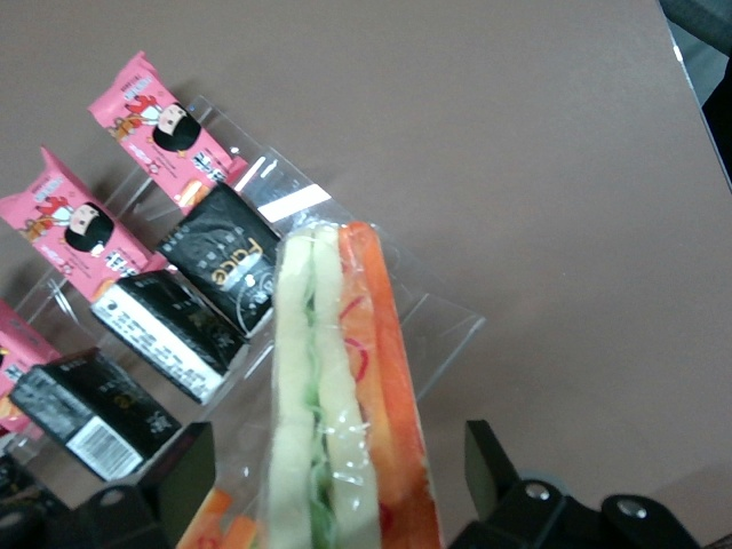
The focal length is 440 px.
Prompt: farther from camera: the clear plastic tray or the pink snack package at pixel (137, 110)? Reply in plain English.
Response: It would be the clear plastic tray.

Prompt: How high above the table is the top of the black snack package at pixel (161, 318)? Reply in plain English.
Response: It reaches 0.144 m.

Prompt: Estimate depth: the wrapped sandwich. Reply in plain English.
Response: Its depth is about 0.133 m.

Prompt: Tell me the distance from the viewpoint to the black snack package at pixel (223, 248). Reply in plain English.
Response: Estimated at 0.240 m.

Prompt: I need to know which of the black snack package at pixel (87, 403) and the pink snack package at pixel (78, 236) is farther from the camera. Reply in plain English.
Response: The pink snack package.

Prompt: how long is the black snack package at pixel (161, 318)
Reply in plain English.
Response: Probably 0.070 m.

